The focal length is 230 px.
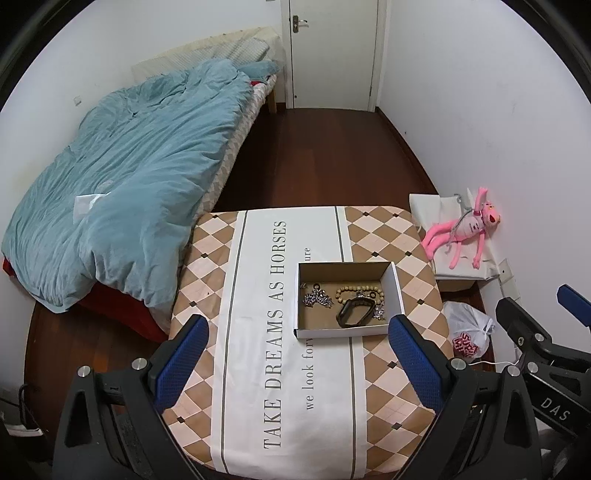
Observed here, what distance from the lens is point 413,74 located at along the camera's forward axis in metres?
1.089

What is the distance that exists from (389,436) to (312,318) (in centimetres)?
27.4

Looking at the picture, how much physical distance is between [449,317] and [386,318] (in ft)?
1.791

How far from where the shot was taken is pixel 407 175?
1373 millimetres

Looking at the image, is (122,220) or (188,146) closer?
(122,220)

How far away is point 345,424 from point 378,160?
61.98 inches

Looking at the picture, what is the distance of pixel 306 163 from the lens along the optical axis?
1430 mm

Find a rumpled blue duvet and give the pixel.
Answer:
(129, 177)

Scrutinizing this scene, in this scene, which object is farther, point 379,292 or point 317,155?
point 317,155

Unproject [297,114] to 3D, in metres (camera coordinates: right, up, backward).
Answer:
(0.007, 1.337, -1.938)

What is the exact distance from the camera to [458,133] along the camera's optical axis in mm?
830

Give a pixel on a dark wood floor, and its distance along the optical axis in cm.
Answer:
(325,155), 148.3 cm

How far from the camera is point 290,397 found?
1.073ft

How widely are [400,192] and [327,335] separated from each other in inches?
47.24

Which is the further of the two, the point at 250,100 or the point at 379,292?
the point at 250,100

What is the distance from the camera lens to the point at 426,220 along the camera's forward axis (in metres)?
0.857

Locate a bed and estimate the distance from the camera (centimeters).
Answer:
(236, 137), 85.0 centimeters

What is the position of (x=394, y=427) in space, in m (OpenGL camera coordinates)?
(0.169, -0.307, -0.278)

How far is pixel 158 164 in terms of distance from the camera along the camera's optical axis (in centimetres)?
47.9

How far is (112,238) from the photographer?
1.123 ft

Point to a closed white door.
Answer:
[332,52]
